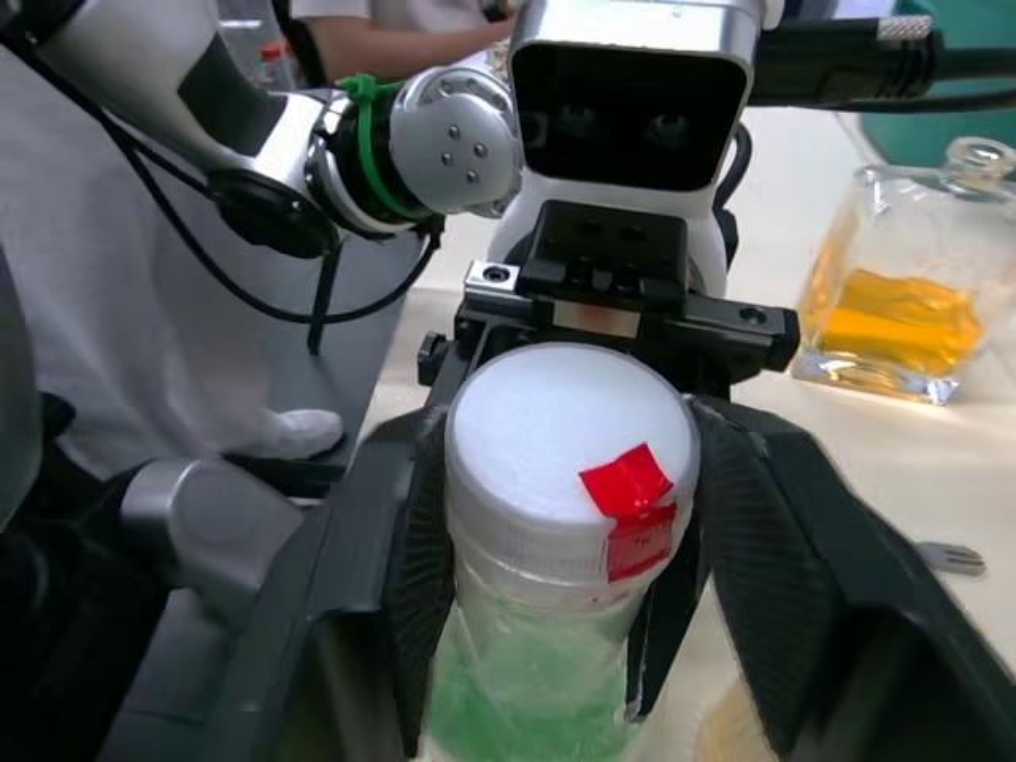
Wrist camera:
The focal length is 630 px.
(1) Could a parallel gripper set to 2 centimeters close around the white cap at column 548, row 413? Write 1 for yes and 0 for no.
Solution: 0
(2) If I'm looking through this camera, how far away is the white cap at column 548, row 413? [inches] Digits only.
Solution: 3.5
